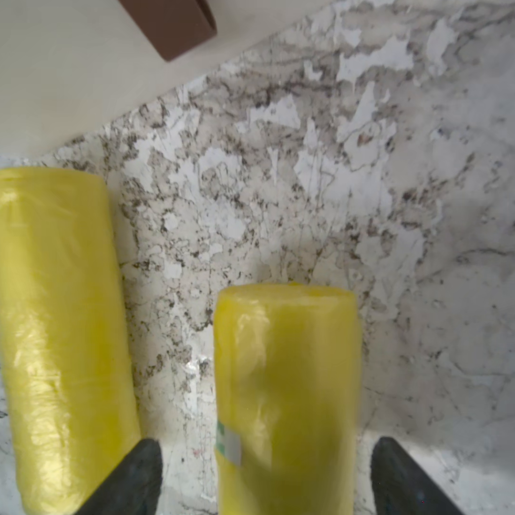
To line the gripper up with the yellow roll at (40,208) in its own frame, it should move 3.4 in left and 2.1 in up.
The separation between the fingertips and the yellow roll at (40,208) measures 4.6 in.
